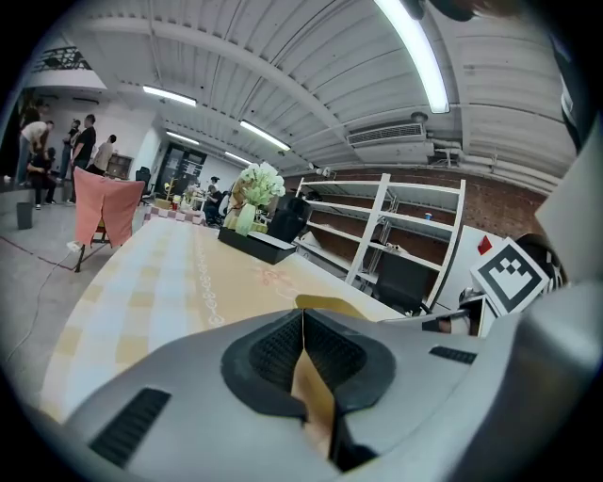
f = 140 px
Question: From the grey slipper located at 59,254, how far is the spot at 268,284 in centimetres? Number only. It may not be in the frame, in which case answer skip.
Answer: skip

Question: At which pixel can you see any container, and how far away, in centimetres? It may not be in the frame, in which case answer skip.
Answer: 331,304, 22 cm

